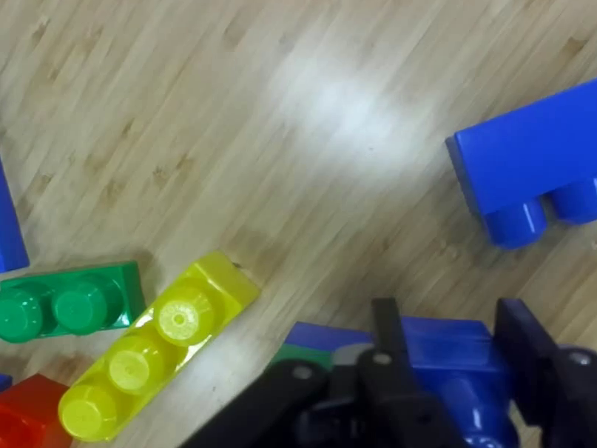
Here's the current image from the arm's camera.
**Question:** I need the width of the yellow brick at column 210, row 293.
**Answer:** 29mm

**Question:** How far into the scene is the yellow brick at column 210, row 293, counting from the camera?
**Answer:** 234mm

